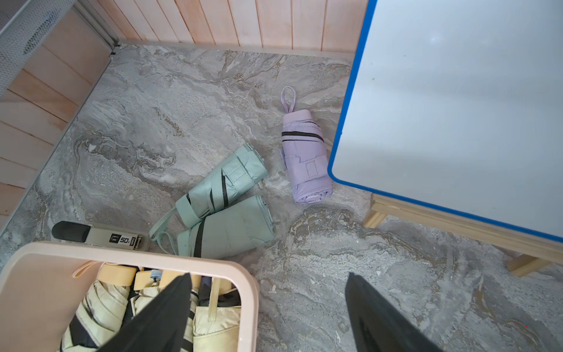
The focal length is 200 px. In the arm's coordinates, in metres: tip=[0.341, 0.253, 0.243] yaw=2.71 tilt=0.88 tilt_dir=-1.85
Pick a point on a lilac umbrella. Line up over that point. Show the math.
Lilac umbrella: pixel (304, 158)
Where the gripper would land: (297, 270)
Error right in the picture ~ 0.021 m
Error up in the picture ~ 0.160 m
Picture right, in the arm's axes = (cos(yaw), sin(yaw)) = (cos(2.71), sin(2.71)) = (-0.908, 0.418)
Picture up, in the arm's axes = (-sin(yaw), cos(yaw)) = (-0.418, -0.908)
Move = error right * picture right + error up * picture up = 0.021 * (-0.908, 0.418) + 0.160 * (-0.418, -0.908) = (-0.086, -0.137) m
New position = tip + move = (0.341, 0.253) + (-0.086, -0.137) = (0.255, 0.116) m
Distance to move = sqrt((-0.086)**2 + (-0.137)**2) = 0.162 m
Lined up to begin with (within 0.02 m)? 0.162 >= 0.02, so no
